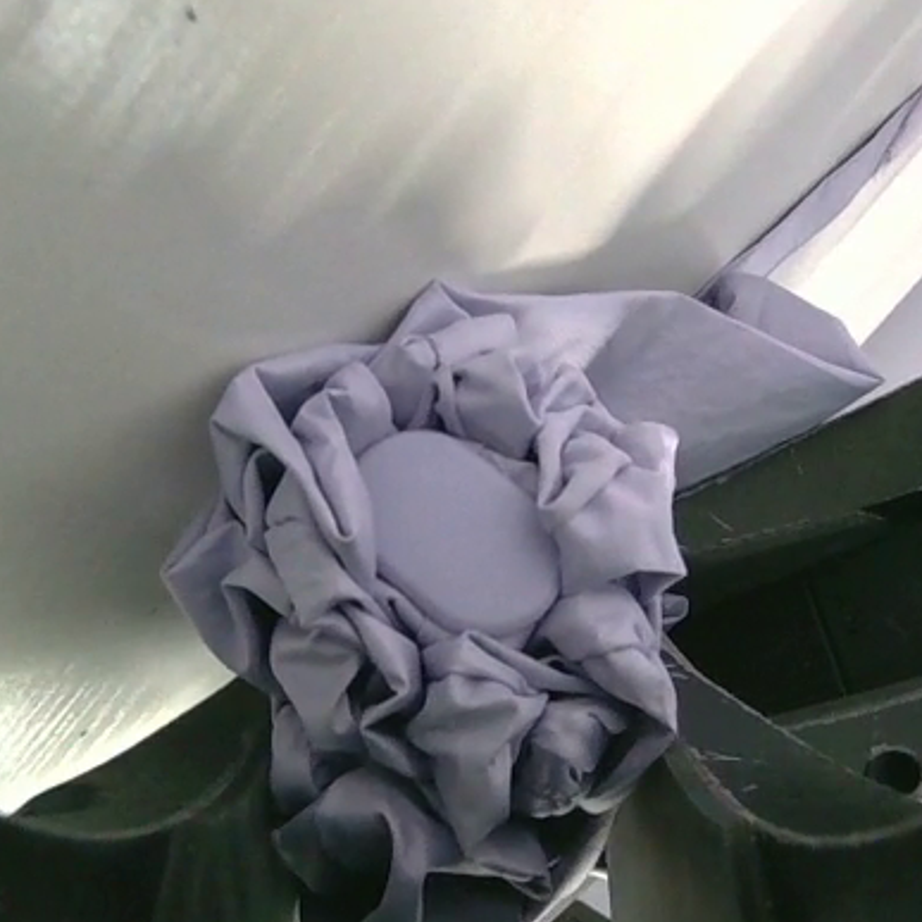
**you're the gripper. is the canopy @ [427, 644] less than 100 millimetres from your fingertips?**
yes

